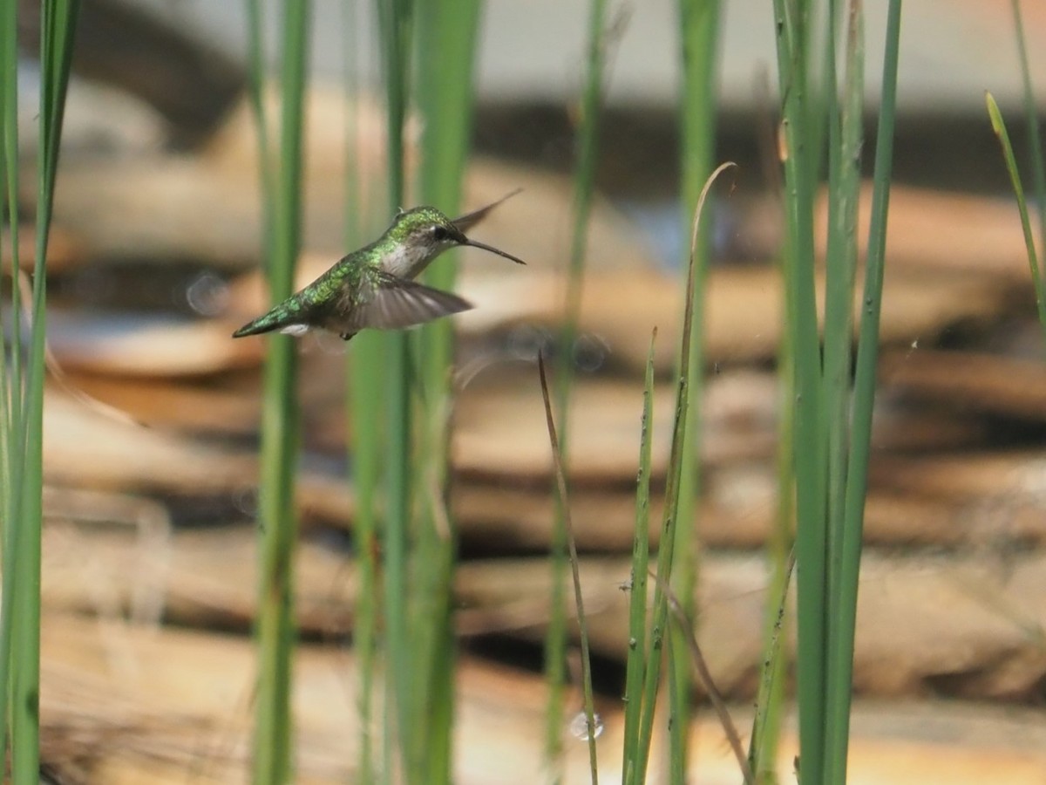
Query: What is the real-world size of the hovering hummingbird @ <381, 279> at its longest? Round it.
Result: 9cm
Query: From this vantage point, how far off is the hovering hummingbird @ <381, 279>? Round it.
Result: 53cm
